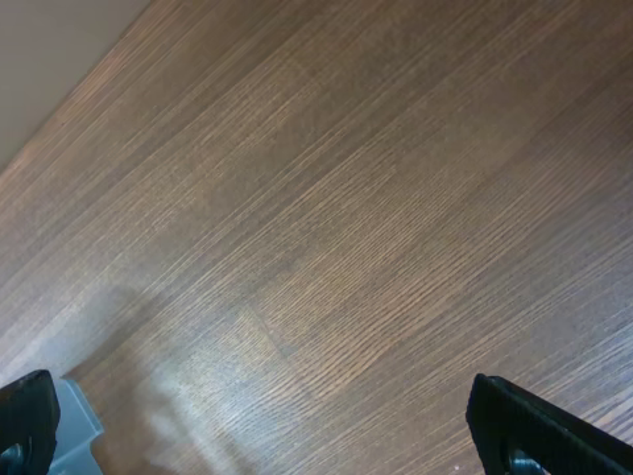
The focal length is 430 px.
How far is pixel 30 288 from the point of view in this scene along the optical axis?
0.404 meters

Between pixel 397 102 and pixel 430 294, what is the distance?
0.157m

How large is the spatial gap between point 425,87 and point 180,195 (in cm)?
23.0

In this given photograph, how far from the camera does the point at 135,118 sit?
0.399 metres

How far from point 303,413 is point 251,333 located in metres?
0.078

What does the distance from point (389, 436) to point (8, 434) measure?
1.018ft

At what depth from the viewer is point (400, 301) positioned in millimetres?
343

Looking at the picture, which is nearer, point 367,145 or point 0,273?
point 367,145

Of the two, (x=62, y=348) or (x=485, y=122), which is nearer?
(x=485, y=122)

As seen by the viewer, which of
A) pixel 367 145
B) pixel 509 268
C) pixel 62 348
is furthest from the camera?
pixel 62 348

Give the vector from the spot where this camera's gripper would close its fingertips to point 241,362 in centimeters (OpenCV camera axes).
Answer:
(-5.4, 7.2, 26.6)

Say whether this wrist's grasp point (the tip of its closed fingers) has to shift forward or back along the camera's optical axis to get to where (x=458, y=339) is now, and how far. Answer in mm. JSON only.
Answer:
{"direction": "forward", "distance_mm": 239}

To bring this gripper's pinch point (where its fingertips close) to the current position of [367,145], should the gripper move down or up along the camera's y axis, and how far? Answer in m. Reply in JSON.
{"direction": "up", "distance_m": 0.110}

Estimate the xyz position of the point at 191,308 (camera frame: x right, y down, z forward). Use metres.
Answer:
(-0.111, 0.063, 0.372)

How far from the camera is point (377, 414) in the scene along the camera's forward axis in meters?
0.338

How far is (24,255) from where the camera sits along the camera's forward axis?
408 millimetres

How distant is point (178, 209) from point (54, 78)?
0.181m

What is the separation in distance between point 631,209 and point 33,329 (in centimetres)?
52.0

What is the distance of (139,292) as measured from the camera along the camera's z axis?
38.3 centimetres

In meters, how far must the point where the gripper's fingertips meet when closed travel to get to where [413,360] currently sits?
0.264

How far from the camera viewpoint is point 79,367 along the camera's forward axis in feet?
1.268

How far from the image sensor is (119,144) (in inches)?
15.72

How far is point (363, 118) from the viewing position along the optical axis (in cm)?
36.1

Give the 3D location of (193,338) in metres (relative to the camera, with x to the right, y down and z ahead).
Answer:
(-0.109, 0.089, 0.370)

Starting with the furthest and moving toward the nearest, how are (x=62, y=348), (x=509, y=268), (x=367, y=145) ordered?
1. (x=62, y=348)
2. (x=367, y=145)
3. (x=509, y=268)

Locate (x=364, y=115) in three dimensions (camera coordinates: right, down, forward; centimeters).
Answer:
(3.9, -10.1, 36.1)

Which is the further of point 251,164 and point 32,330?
point 32,330
